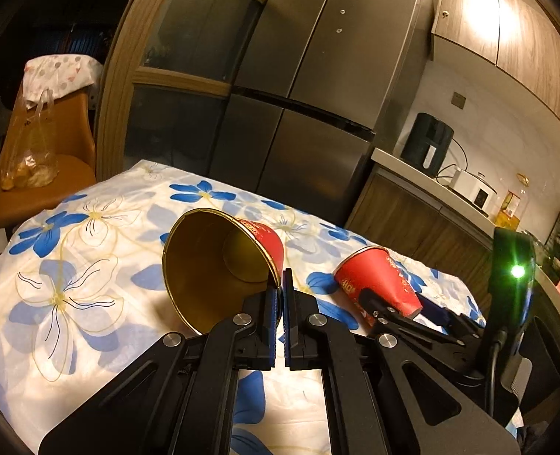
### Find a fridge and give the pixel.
x=302, y=97

